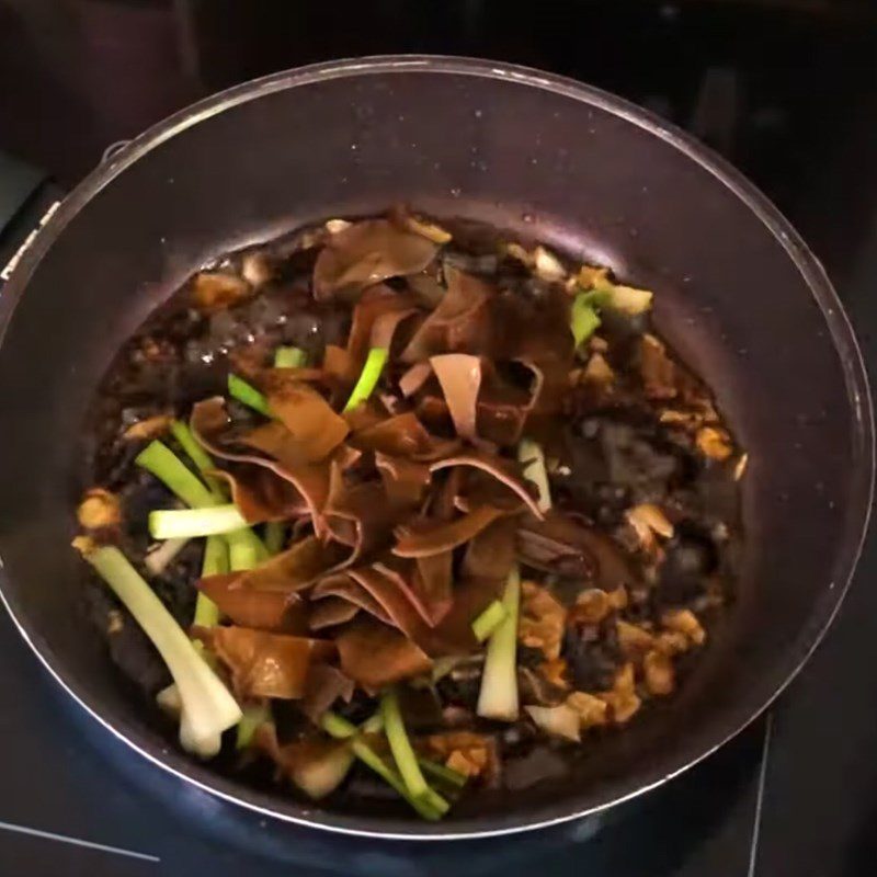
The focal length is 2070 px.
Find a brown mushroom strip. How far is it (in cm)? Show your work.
Location: (271, 445)
Edges: (192, 409), (327, 493)
Span in pixels = √((327 − 192)² + (493 − 409)²) = 159 px
True span ≈ 4.4 cm
Distance from the camera = focal length × true span ÷ span in pixels = 2070 × 4.4 ÷ 159 = 57.3 cm
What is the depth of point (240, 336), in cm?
61.6
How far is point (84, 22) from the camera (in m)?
0.657
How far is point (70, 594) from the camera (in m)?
0.567
